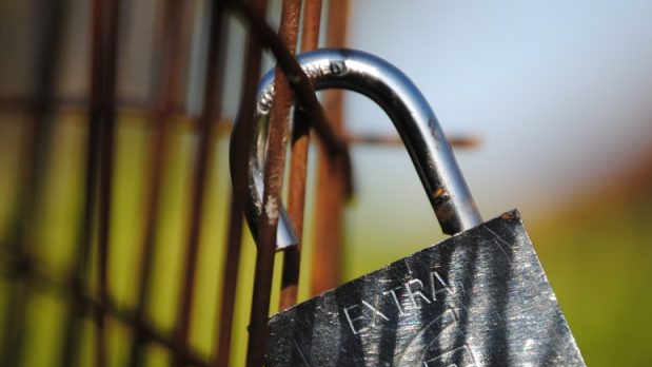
1. From the padlock at (416, 319), how far is the steel shackle at (403, 120)? In mm, please. Answer in JSON.
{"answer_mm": 39}
2. the depth at the steel shackle at (403, 120)? In mm, please. Answer in JSON.
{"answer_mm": 275}
3. I need the actual distance from the point at (535, 327) to the point at (537, 363), not the on-screen one. In mm, please. Answer in JSON.
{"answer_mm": 6}
